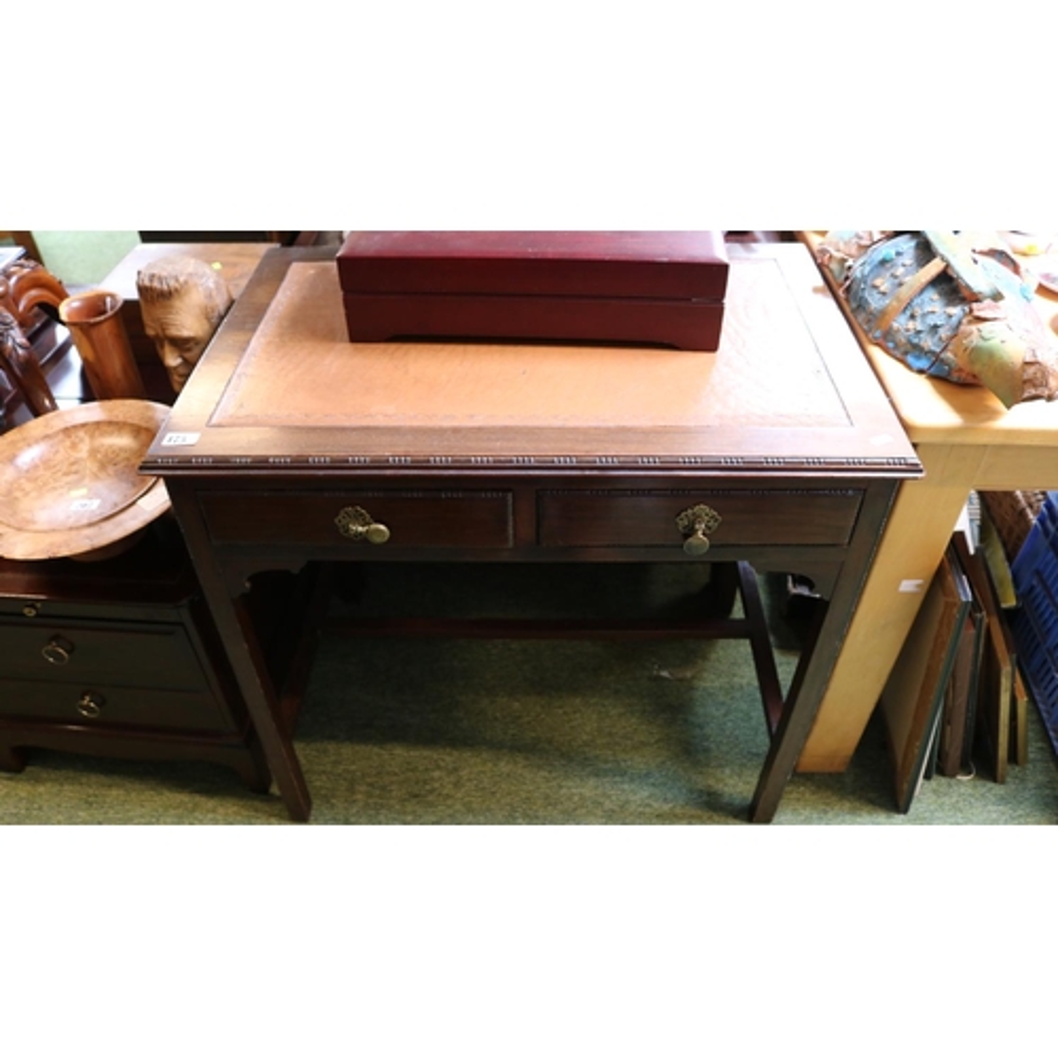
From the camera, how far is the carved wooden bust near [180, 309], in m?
1.572
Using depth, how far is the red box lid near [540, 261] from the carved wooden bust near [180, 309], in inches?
19.0
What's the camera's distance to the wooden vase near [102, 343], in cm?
165.0
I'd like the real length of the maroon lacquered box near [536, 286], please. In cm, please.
44.9
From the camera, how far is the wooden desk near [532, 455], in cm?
136.1
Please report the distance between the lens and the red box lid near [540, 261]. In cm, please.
141.5
